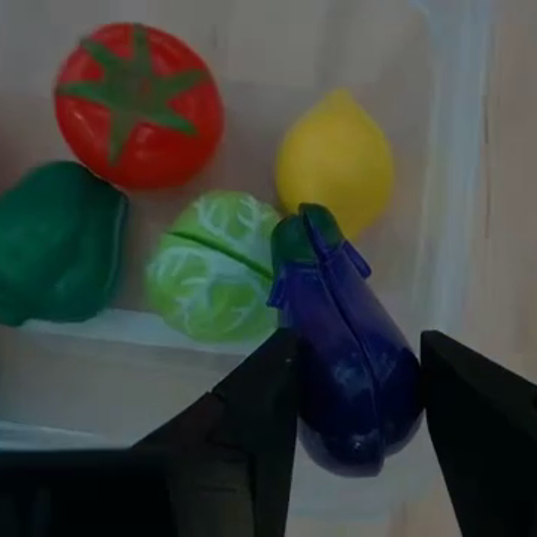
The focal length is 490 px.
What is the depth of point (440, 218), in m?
0.203
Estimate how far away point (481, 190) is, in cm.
20.7
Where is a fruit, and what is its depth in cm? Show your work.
Location: (334, 158)
Endpoints: (294, 124), (377, 218)
Apparent size = √((377 − 294)² + (218 − 124)²) = 125 px
Actual size ≈ 4.3 cm
Depth = focal length × actual size ÷ apparent size = 490 × 4.3 ÷ 125 = 16.9 cm
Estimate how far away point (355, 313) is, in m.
0.100
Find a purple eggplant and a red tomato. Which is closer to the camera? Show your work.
Purple eggplant: pixel (361, 407), depth ≈ 9.0 cm
Red tomato: pixel (139, 109), depth ≈ 14.6 cm
Depths: 9.0 < 14.6
Answer: purple eggplant
